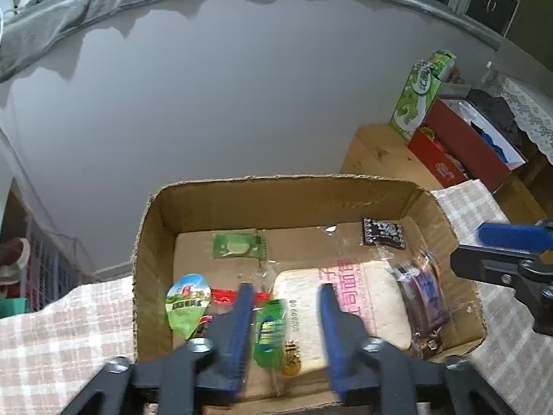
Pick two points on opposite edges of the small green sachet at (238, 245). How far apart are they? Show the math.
Physical span ~ 4.9 cm
Endpoints: (212, 245), (265, 246)
Span in the image = sqrt((265 - 212)**2 + (246 - 245)**2) = 53 px
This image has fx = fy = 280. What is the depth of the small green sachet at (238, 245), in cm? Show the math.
Distance from the camera = focal length * physical span / span in the image = 280 * 4.9 / 53 = 25.9 cm
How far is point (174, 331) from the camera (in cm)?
20.0
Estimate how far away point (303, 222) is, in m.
0.273
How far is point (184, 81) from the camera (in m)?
0.491
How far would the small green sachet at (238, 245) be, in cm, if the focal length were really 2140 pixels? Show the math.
Distance from the camera = focal length * physical span / span in the image = 2140 * 4.9 / 53 = 197.8 cm
